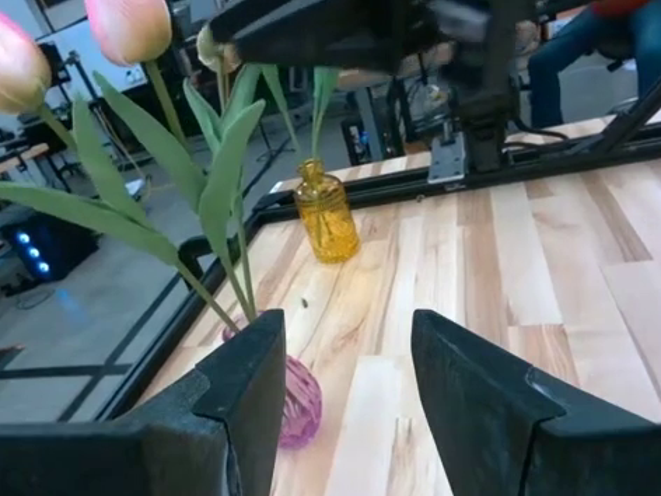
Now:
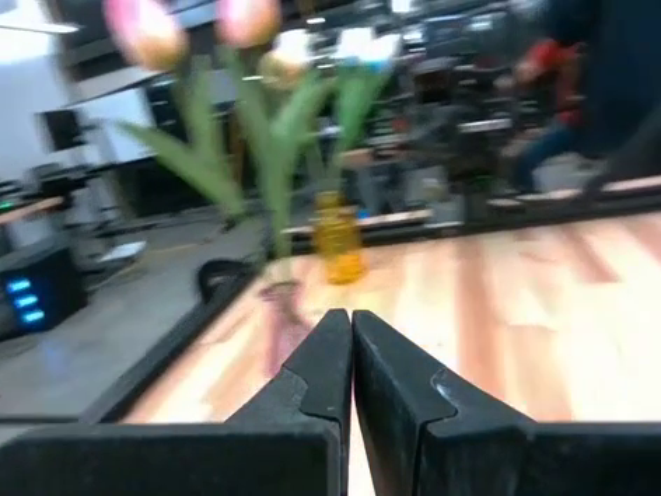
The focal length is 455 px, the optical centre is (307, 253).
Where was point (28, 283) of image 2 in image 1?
[29, 238]
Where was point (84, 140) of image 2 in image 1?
[68, 76]
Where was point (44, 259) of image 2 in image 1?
hidden
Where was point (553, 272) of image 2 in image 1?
[573, 243]
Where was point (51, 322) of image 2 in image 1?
[60, 273]
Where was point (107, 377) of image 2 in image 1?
[122, 324]
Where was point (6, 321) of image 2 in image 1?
[20, 272]
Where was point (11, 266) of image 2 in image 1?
[13, 220]
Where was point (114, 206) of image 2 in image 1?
[108, 144]
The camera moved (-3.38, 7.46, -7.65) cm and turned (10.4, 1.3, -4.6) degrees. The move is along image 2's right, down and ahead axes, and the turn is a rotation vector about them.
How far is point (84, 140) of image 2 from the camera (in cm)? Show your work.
Same point in image 1: (68, 76)
Lens distortion: small
With the camera's turn undone = (68, 76) rotated by (-10.4, -1.3, 4.6) degrees = (79, 146)
Parallax in y = 146 − 140 = 6 px, too small to triangulate
Depth ≈ 409.4 cm
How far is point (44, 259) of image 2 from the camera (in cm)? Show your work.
Same point in image 1: hidden, so can't triangulate
Depth ≈ 330.4 cm
